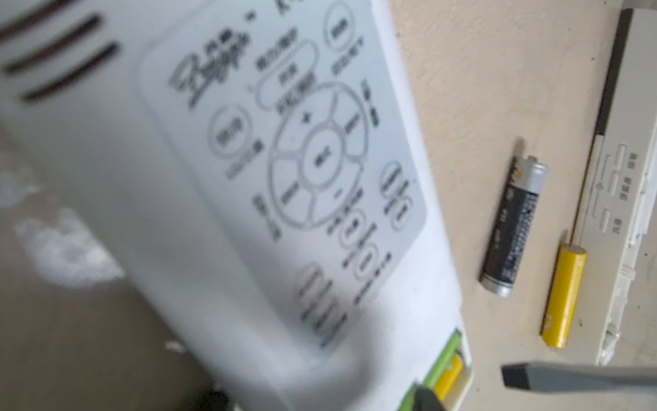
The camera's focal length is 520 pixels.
Input: Give the 3D distance separating point (187, 366) and point (350, 8).
Output: ~6.4 centimetres
Input: Give the 3D distance separating point (494, 5) and point (298, 214).
Output: ~9.1 centimetres
Input: Give the 3D distance separating point (322, 115) and point (217, 272).
Output: ~2.4 centimetres
Input: 4 centimetres — is point (151, 122) closer than that to the camera? Answer yes or no.
Output: no
Input: Could you estimate how far point (350, 8) is from the camera?
Output: ~6.8 centimetres
Input: Let me know the depth of point (298, 214).
Output: ~7.3 centimetres
